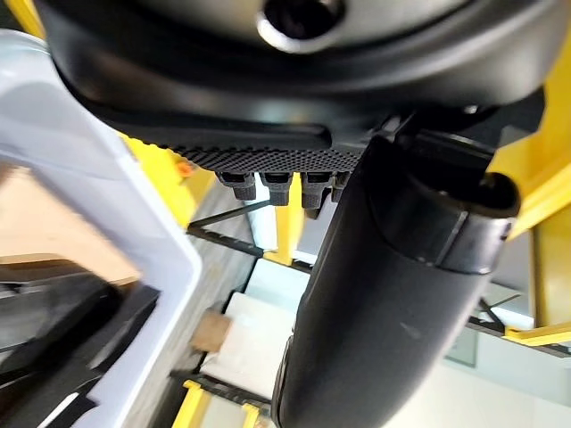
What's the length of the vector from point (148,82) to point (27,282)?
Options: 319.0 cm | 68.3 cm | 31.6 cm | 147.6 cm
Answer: 31.6 cm
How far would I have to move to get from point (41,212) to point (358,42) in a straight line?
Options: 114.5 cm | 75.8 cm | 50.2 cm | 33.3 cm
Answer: 33.3 cm
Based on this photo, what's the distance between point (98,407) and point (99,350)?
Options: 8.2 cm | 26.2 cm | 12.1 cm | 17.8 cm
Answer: 8.2 cm
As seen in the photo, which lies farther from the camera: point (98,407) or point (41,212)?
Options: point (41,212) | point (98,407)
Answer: point (98,407)
